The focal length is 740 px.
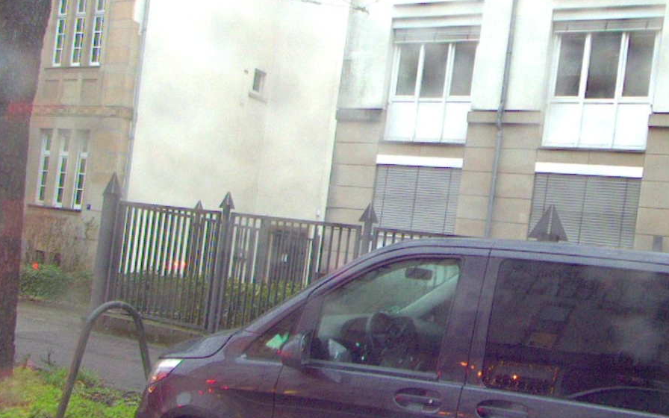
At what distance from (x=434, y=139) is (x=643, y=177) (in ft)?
15.3

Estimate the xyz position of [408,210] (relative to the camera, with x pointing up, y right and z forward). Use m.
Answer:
(-0.04, 1.64, 16.15)

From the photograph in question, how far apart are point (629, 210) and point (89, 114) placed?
15597 millimetres

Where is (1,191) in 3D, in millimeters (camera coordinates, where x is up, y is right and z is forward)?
(120, -2877, 6994)

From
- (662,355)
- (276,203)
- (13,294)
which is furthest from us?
(276,203)

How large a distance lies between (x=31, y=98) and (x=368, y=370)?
4963mm

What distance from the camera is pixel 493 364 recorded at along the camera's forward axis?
10.3 feet

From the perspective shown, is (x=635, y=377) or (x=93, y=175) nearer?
(x=635, y=377)

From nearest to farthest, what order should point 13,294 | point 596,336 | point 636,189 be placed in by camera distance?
point 596,336, point 13,294, point 636,189

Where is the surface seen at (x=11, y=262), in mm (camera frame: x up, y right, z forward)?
(-484, -2847, 7033)

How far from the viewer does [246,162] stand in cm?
2595

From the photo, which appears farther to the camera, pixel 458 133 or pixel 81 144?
pixel 81 144

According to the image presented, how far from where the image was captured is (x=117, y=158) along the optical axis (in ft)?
71.6

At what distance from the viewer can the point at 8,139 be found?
7.04 m

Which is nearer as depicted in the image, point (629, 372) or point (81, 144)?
point (629, 372)

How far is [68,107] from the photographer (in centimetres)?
2314

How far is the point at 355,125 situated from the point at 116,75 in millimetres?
8334

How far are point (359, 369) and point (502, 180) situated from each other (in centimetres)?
1185

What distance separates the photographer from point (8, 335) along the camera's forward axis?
22.8ft

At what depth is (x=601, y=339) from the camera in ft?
9.68

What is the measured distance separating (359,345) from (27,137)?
4599mm

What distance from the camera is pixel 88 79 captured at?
22772 mm

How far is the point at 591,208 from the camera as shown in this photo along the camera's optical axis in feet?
45.3
